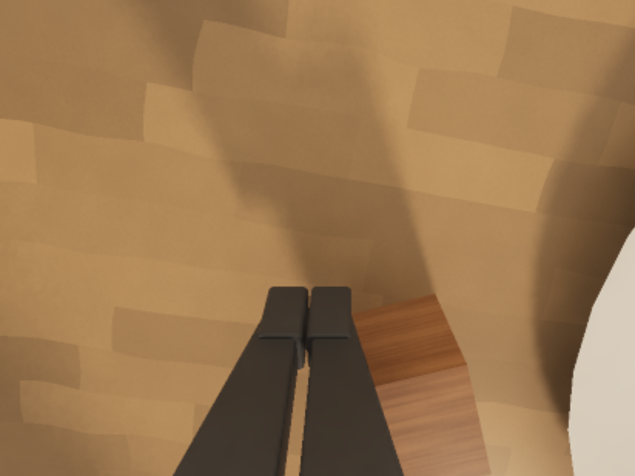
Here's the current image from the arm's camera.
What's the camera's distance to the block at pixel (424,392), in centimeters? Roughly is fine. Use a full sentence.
The range from the camera to the block at pixel (424,392) is 10 centimeters.
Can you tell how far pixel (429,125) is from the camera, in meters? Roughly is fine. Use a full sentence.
Pixel (429,125) has a depth from the camera of 0.11 meters.
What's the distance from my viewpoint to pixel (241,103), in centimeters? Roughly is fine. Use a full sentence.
The depth of pixel (241,103) is 11 centimeters.
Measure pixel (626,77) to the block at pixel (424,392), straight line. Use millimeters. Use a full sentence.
Going straight from pixel (626,77) to the block at pixel (424,392) covers 95 millimeters.
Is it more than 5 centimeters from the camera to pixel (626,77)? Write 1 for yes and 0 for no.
1
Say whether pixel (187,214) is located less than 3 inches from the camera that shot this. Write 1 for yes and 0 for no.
0
